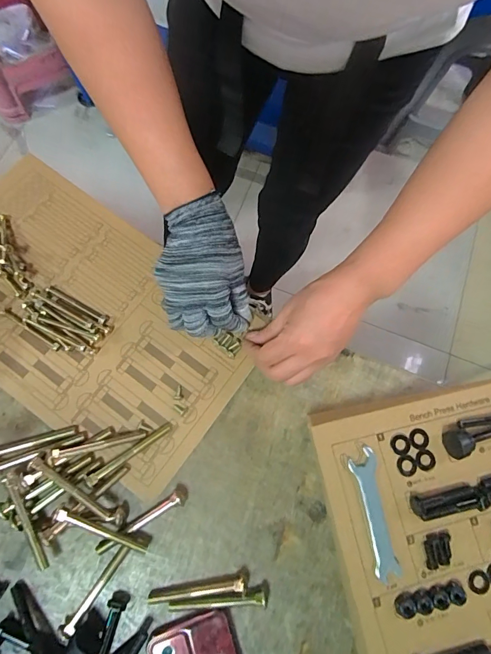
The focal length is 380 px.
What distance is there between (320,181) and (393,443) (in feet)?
1.329

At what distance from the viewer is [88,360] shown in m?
0.421

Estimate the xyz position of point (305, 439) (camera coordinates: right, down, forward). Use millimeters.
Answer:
(67, 125, 424)

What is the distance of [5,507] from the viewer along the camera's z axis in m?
0.372

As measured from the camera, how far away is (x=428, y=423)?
389 millimetres

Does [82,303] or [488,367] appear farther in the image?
[488,367]

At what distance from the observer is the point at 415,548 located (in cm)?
36.2

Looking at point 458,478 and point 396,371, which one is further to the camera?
point 396,371

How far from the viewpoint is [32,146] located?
1335 mm

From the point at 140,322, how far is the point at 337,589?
35.4 cm

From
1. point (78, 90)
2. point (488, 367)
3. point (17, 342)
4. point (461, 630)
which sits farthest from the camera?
point (78, 90)

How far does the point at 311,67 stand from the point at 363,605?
0.558 metres

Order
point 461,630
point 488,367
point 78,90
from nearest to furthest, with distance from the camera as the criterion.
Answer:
point 461,630
point 488,367
point 78,90

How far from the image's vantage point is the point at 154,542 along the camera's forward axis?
0.387 m

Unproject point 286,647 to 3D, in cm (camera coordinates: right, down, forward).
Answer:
(4.0, 31.8, 37.6)

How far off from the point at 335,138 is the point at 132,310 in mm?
376

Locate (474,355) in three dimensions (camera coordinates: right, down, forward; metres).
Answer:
(0.769, 0.096, 1.273)

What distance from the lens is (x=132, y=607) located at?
374mm

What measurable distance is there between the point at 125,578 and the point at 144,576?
18 millimetres

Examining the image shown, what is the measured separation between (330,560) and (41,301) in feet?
1.367

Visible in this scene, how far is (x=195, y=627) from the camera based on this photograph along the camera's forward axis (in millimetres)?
365

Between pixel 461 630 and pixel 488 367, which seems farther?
pixel 488 367

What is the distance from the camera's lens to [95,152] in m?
1.378
